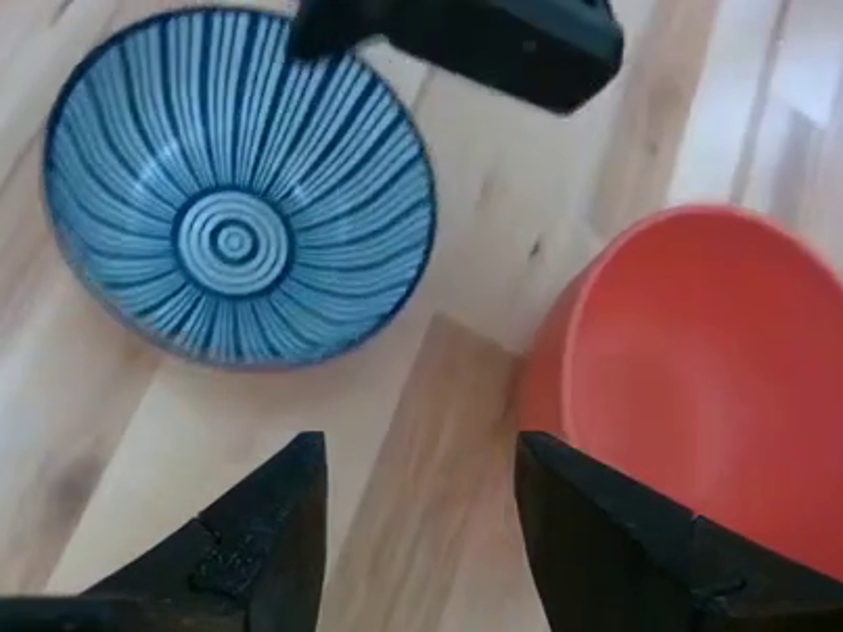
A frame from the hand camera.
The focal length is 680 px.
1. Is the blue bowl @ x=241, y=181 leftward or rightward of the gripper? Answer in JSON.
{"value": "left"}
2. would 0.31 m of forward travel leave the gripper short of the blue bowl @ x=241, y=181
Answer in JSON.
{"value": false}
